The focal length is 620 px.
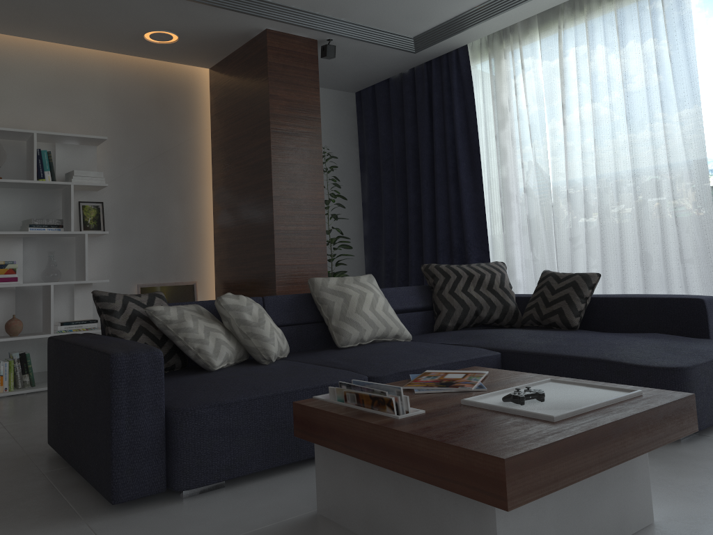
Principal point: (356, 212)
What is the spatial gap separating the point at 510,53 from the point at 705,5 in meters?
1.44

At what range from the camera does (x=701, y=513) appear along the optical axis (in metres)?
1.72

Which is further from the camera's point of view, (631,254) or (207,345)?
(631,254)

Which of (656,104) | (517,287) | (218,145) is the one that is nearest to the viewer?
(656,104)

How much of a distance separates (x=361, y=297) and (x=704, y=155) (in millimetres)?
2246

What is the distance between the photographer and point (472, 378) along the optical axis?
6.56 feet

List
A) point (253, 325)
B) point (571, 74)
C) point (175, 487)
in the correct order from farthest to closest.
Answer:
point (571, 74), point (253, 325), point (175, 487)

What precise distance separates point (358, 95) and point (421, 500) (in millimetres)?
5239

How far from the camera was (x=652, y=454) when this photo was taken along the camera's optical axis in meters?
2.25

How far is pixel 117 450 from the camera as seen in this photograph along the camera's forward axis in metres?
1.94

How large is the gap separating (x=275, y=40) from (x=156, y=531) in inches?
142

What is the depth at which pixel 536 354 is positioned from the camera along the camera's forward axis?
2.88m

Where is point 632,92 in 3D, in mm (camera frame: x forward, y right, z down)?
(4067, 1825, -790)

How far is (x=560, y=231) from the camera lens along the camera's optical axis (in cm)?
451

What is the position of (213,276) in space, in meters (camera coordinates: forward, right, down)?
(5.37, -1.25, 0.56)

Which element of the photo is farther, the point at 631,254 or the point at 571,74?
the point at 571,74

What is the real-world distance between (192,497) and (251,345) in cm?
83

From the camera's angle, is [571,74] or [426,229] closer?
[571,74]

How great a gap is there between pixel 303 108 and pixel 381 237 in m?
1.84

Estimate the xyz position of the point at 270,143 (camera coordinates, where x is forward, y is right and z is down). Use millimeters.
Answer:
(4514, -631, -509)

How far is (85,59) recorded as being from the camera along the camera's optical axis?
4911 mm

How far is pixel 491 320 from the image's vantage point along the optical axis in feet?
12.6

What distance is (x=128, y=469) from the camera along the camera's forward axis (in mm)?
1947
